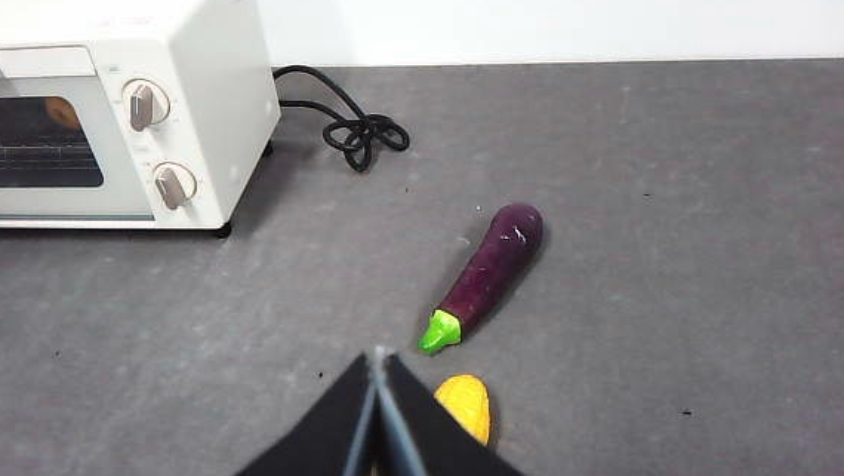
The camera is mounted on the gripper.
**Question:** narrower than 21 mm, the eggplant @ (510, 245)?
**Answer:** No.

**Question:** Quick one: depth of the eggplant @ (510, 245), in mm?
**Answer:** 521 mm.

